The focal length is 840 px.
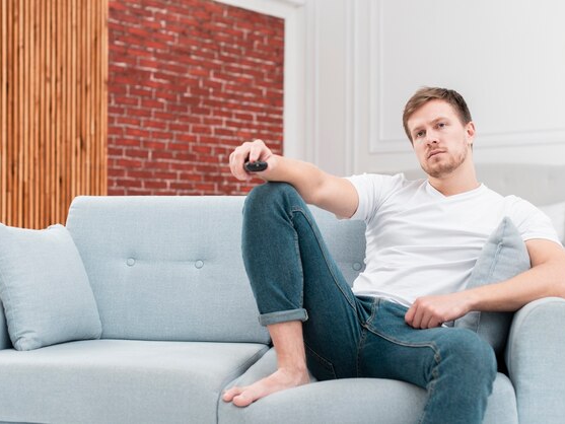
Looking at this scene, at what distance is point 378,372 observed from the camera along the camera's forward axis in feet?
6.73

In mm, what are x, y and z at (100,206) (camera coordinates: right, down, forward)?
(-628, -19, 2928)

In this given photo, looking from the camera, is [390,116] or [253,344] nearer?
[253,344]

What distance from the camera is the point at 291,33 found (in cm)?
803

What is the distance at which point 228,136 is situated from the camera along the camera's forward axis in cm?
738

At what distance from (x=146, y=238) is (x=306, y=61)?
5.42m

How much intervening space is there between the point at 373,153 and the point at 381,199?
5.09m

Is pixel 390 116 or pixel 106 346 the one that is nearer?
pixel 106 346

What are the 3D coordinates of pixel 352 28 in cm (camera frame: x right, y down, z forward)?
(64, -167, 771)

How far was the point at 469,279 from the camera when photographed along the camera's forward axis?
2229mm

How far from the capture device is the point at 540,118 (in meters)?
6.49

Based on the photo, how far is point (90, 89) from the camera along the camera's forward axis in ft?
20.3

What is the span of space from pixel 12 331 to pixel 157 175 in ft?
14.5

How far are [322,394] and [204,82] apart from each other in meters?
5.55

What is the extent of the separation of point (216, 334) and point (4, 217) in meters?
3.38

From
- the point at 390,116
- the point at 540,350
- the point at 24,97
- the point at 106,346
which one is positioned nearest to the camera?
the point at 540,350

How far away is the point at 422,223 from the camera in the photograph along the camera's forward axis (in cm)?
237

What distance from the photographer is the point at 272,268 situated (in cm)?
205

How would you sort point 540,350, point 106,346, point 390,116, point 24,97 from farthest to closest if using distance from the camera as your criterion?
point 390,116 > point 24,97 > point 106,346 > point 540,350

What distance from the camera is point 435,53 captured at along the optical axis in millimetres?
7106

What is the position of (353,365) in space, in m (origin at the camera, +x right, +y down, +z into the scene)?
(0.18, 0.38, 2.10)

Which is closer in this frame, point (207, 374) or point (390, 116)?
point (207, 374)

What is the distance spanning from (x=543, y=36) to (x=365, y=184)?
4.61 metres
